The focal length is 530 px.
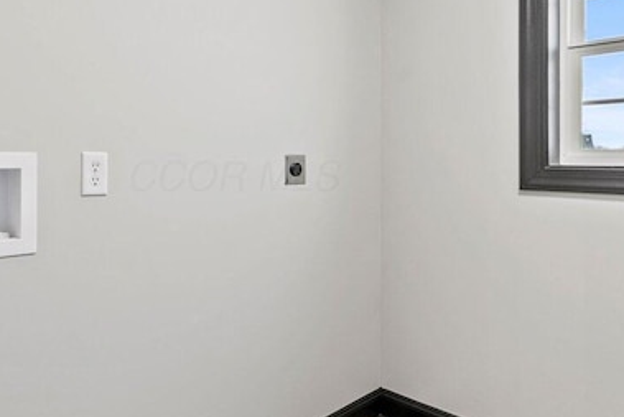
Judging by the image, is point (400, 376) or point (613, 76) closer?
point (613, 76)

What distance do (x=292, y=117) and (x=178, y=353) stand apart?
0.96 meters

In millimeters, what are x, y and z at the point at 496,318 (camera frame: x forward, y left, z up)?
(2248, -708, -427)

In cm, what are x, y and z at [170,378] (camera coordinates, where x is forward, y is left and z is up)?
(165, 45, -53)

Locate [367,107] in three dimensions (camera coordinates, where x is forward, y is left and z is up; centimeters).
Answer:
(243, -24, 46)

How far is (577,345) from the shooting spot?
81.5 inches

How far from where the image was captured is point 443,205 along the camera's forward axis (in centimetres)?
235

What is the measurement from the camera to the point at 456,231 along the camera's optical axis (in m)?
2.32

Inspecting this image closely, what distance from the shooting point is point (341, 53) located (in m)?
2.26

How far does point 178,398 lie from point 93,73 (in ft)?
3.40

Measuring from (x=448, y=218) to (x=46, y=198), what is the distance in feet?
5.34

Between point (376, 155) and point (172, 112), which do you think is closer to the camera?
point (172, 112)

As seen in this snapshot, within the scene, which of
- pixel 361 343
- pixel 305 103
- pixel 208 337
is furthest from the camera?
pixel 361 343

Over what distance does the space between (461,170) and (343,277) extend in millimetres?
663

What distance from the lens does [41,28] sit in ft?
4.10

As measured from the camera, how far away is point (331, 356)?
7.56 feet

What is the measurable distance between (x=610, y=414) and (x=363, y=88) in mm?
1500

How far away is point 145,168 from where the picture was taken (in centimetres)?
154

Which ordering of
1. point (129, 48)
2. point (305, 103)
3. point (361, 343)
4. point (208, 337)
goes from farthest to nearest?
point (361, 343) → point (305, 103) → point (208, 337) → point (129, 48)

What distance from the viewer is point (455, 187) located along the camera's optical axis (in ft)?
7.59

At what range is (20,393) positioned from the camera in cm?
128

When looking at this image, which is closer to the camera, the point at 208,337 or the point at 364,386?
the point at 208,337

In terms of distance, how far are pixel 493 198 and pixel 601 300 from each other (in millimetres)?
495
